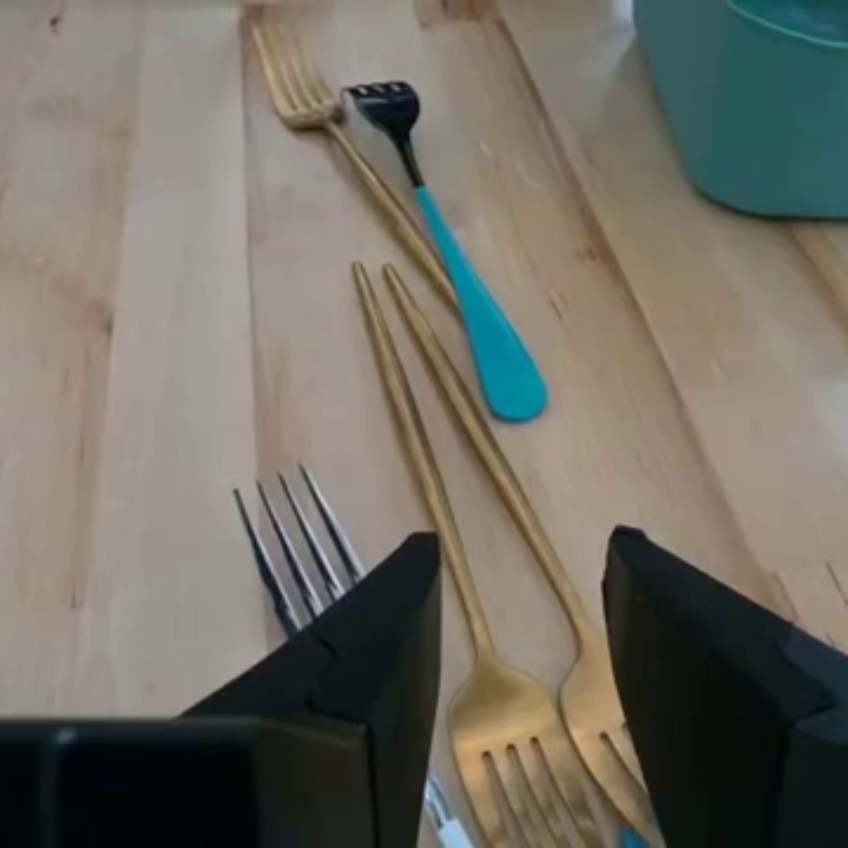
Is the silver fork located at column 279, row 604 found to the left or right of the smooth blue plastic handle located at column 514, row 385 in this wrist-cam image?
left
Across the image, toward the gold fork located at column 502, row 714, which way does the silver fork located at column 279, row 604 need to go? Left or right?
right
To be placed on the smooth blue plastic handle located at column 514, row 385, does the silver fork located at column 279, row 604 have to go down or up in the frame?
up
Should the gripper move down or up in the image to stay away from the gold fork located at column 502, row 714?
up
